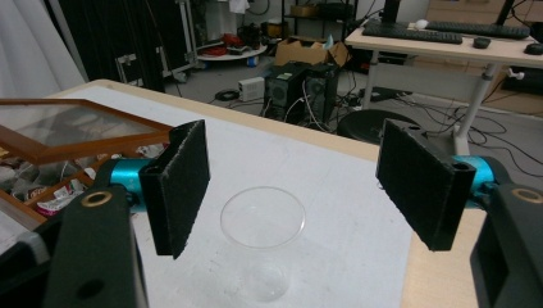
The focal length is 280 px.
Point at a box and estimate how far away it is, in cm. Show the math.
Position in the image: (300, 48)
Endpoints: (277, 51), (347, 52)
Apparent span = sqrt((347 - 277)^2 + (52 - 51)^2) = 70 px
Actual span ≈ 67.6 cm
Distance from the camera = focal length * actual span / apparent span = 280 * 67.6 / 70 = 270.4 cm
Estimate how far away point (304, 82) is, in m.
1.805
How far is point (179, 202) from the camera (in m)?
0.083
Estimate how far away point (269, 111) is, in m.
1.816
